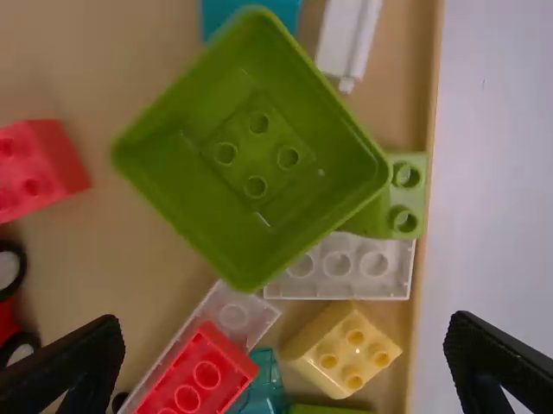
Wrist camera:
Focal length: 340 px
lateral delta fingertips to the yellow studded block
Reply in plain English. Probably 0.023 meters to the right.
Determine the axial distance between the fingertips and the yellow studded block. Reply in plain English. That'd be 0.033 meters.
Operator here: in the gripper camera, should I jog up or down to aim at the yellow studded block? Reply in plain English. Down, toward the yellow studded block.
